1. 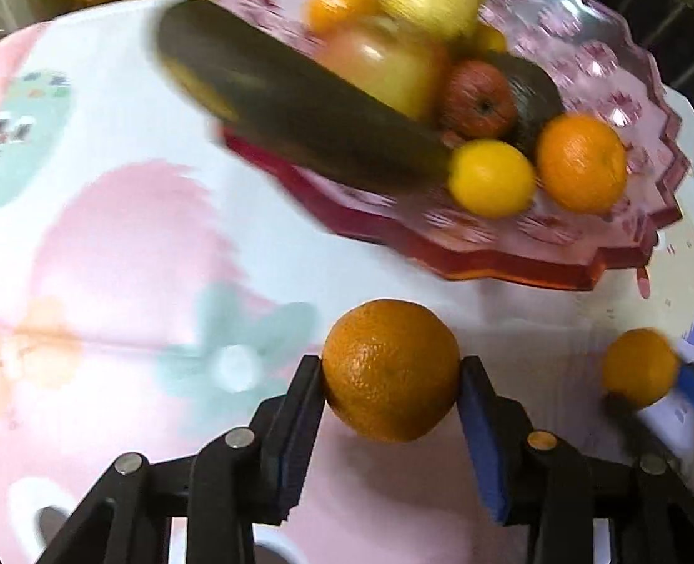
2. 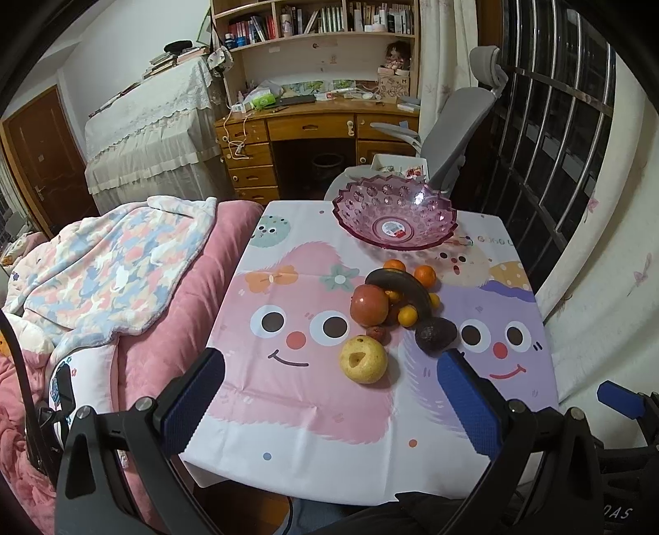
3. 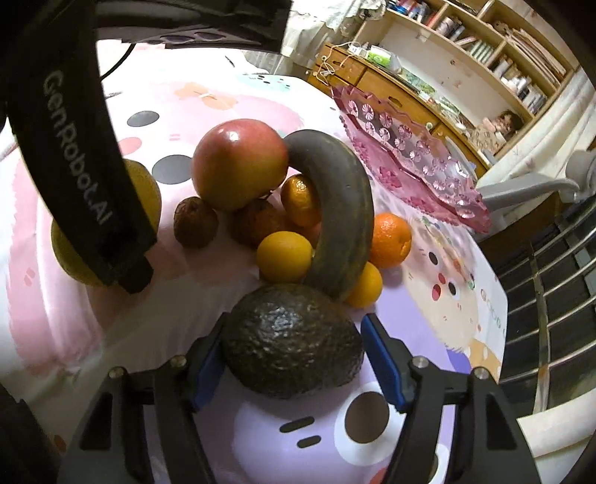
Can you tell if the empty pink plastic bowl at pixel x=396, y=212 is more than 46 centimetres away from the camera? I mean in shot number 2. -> Yes.
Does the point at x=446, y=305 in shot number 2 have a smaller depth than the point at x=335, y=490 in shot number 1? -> No.
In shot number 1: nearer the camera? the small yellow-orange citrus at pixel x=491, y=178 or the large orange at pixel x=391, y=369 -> The large orange.
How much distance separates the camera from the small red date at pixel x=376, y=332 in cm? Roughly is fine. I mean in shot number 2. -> About 40 centimetres.
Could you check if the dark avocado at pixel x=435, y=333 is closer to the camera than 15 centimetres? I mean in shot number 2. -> No.
